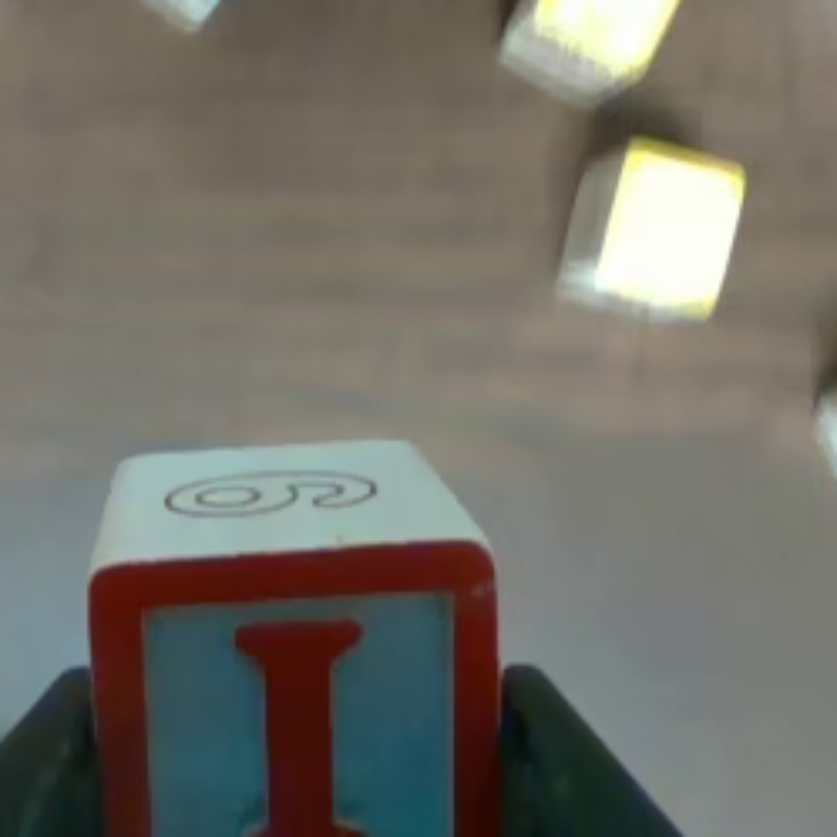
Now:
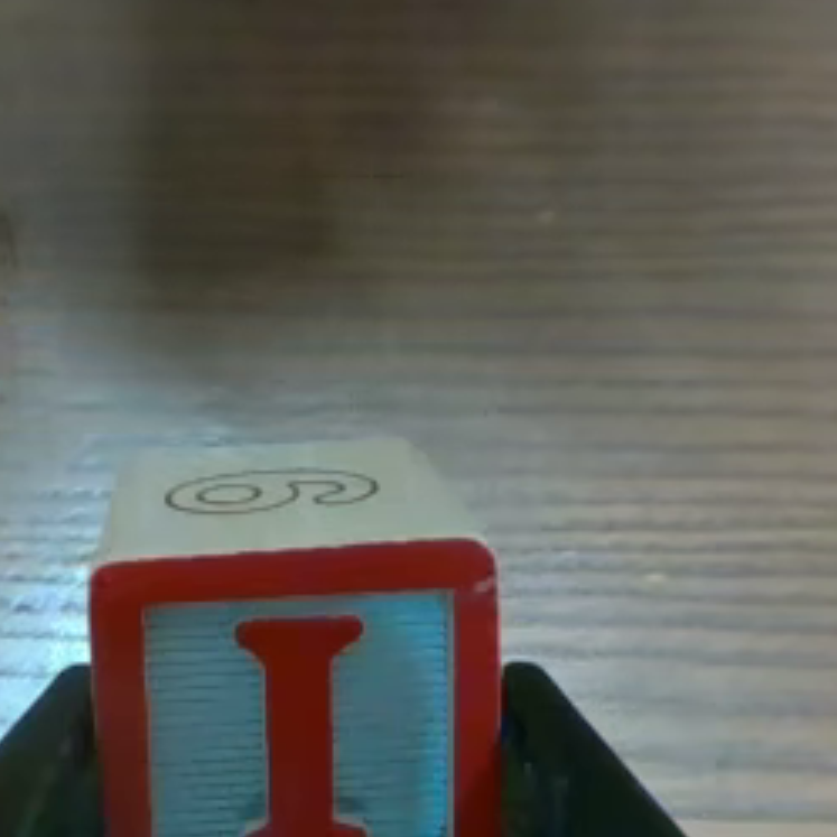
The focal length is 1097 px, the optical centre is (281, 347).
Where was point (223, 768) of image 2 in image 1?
moved
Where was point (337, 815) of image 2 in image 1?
moved
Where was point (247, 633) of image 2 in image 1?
moved
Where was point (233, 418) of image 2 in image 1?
out of view
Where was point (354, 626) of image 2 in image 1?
moved
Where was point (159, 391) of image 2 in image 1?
out of view
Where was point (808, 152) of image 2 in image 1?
hidden
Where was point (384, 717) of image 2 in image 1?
moved
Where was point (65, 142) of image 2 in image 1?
hidden
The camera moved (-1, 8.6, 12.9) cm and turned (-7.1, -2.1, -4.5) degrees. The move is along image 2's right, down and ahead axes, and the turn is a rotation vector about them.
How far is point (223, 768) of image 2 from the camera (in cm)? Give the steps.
Match in image 1: it moved, so can't triangulate
Depth ≈ 7.8 cm
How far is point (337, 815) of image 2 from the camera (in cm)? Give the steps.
Match in image 1: it moved, so can't triangulate
Depth ≈ 7.8 cm
